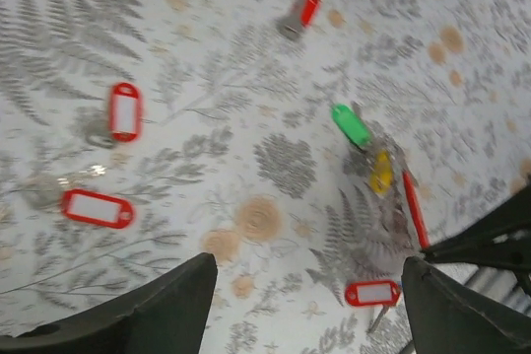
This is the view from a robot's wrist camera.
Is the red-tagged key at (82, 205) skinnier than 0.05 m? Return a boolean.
true

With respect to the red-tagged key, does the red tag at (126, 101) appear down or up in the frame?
up

